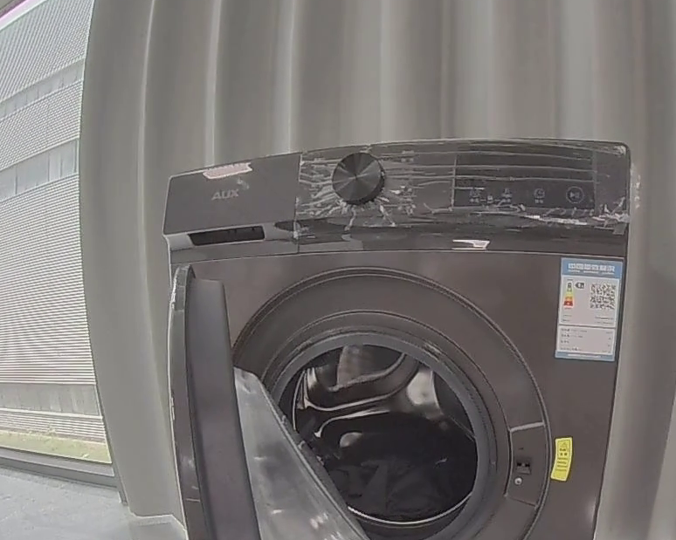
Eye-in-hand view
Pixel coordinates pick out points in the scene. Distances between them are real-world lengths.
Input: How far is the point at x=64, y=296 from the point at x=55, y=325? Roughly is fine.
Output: Around 14 cm.
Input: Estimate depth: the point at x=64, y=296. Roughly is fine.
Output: Around 166 cm.
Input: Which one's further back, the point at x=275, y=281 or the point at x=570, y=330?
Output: The point at x=275, y=281.
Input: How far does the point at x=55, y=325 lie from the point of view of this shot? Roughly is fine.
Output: Around 170 cm.
